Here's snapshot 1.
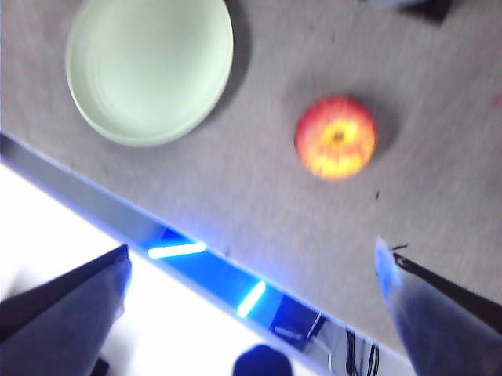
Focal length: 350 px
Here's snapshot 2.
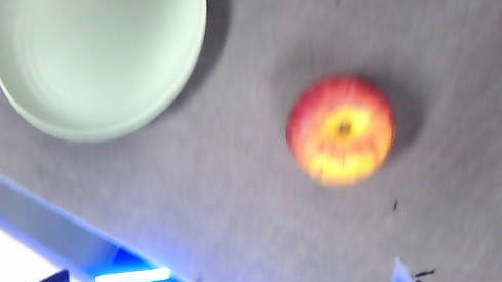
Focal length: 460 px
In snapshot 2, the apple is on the right.
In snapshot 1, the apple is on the right.
